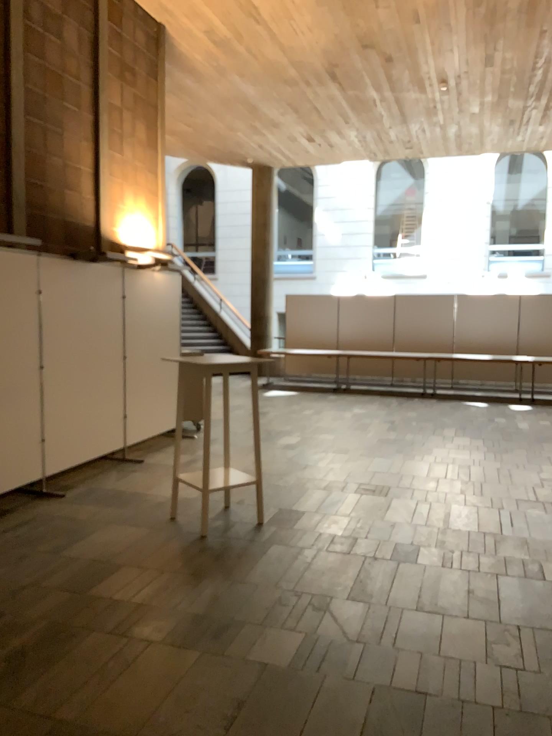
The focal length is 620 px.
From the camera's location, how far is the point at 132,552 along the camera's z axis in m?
3.79

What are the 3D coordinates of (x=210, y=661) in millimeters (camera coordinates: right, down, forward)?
(-279, 1292, 2648)

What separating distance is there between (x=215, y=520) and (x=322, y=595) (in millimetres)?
1306

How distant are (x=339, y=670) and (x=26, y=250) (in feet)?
12.5

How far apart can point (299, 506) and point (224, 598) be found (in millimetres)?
1506

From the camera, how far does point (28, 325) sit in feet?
15.8

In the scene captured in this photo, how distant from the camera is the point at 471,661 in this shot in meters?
2.67

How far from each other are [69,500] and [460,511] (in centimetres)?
294

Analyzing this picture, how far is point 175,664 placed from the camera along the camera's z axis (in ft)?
8.61

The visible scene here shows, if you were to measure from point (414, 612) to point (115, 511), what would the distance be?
2331 mm

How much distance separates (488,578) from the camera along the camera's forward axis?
3.51 meters

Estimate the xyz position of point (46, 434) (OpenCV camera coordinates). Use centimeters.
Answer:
(-185, 60, 499)

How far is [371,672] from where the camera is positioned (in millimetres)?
2574

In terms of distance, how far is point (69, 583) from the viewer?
132 inches

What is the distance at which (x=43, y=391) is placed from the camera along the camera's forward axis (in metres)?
4.94

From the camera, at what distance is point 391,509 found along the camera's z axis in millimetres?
4590

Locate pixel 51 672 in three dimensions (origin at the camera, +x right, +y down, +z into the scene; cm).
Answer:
(-93, 130, 256)
